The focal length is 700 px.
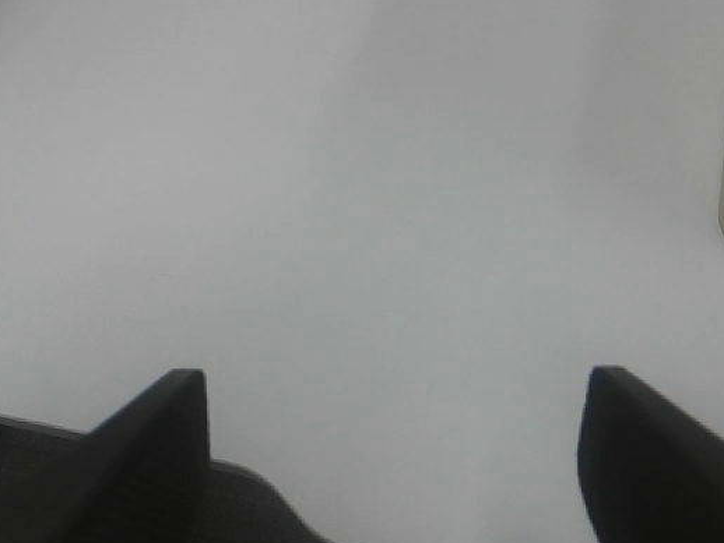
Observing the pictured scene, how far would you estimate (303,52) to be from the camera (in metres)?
0.463

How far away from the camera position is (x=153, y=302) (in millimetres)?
373

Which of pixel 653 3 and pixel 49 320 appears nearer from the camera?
pixel 49 320

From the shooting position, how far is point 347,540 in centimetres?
30.8

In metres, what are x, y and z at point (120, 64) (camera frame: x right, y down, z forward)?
(-0.159, -0.137, 0.465)

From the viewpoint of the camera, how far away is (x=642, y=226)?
38.0 cm

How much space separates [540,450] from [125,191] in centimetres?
26.8

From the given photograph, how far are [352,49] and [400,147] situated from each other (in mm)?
91

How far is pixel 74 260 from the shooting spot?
1.276ft

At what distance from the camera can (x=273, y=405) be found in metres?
0.341

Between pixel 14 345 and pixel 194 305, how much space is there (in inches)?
3.52

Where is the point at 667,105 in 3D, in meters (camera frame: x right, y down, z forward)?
(0.189, -0.103, 0.424)

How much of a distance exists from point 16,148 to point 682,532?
1.434 ft

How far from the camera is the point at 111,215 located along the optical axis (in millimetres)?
403

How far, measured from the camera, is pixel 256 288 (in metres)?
0.374

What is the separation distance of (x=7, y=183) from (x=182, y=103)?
110 millimetres

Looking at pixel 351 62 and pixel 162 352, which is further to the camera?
pixel 351 62

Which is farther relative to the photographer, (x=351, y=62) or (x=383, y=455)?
(x=351, y=62)

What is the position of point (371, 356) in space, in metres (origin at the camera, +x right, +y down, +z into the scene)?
(0.005, 0.042, 0.350)

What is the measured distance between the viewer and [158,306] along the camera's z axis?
0.372m

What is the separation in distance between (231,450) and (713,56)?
381mm
